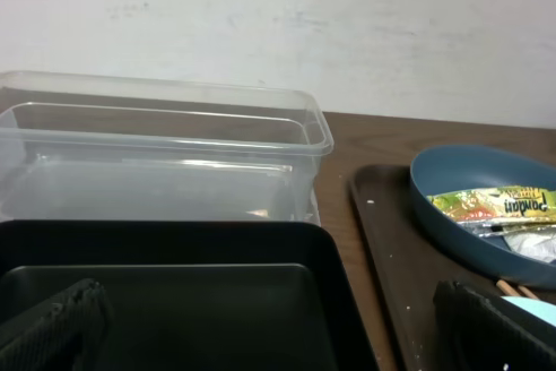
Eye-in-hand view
Which way must you shift to be aligned with the blue bowl located at column 457, row 171: left or right? Answer: With respect to the fingers, the blue bowl located at column 457, row 171 is located on the right.
Is the wrapper located at column 501, row 206 leftward or rightward of the gripper? Answer: For alignment with the wrapper located at column 501, row 206, the direction of travel is right.
What is the projected distance from the fingertips to the blue bowl located at column 457, row 171 along the approach direction in inches? Roughly is fine. Answer: Depth-wise, along the approach, the blue bowl located at column 457, row 171 lies in front of the fingers by 13 inches.
